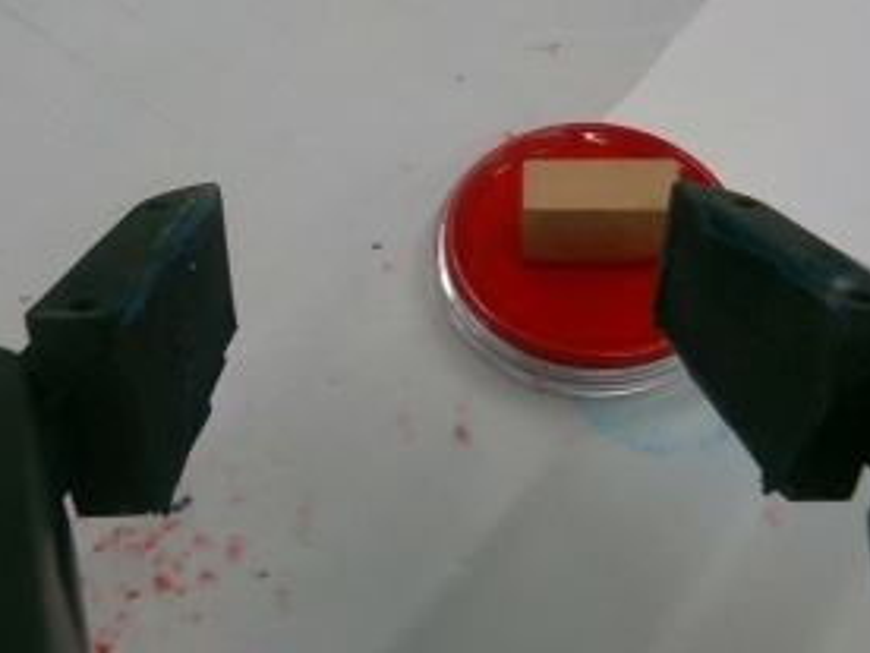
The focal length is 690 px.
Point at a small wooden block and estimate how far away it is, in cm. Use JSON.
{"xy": [594, 206], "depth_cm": 15.8}
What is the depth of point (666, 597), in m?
0.143
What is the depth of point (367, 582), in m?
0.151
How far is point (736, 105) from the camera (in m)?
0.215
